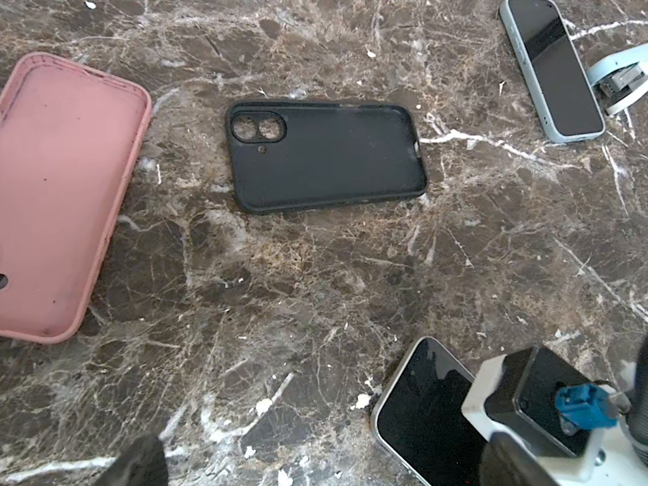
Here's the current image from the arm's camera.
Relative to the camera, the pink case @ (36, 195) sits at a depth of two hundred twenty-three millimetres.
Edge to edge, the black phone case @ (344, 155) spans seventy-six millimetres.
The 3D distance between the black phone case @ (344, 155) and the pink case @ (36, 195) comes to one hundred ninety-three millimetres.
